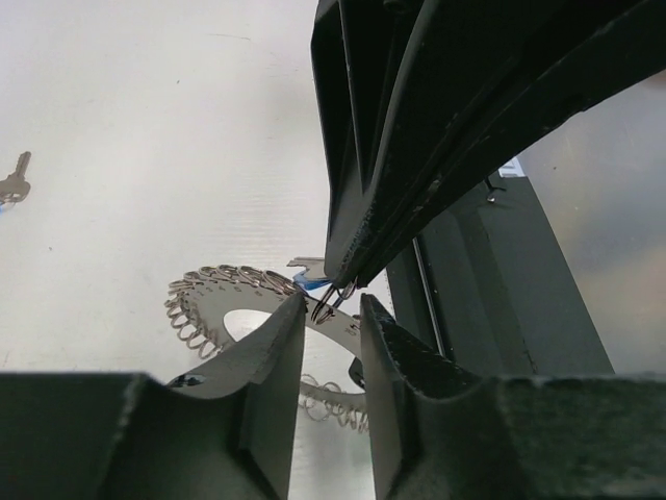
(1) Can you tell if the spot at column 119, row 79 is closer to the camera than the spot at column 101, row 202?
1. Yes
2. No
Solution: 2
(2) What's the camera depth reading for the spot at column 54, row 45?
1. 41.6 centimetres
2. 86.3 centimetres
Solution: 1
(3) When you look at this photo, can you tell me which of the two, the spot at column 352, row 266 or the spot at column 451, row 340, is positioned farther away from the camera that took it?
1. the spot at column 451, row 340
2. the spot at column 352, row 266
Solution: 1
(4) Estimate how far from the lens the spot at column 620, row 452 is.
1. 5.6 centimetres
2. 3.0 centimetres
Solution: 2
(5) So how far away from us is the spot at column 414, row 276 in this picture?
1. 16.3 centimetres
2. 34.4 centimetres
3. 153.0 centimetres
4. 72.6 centimetres
Solution: 2
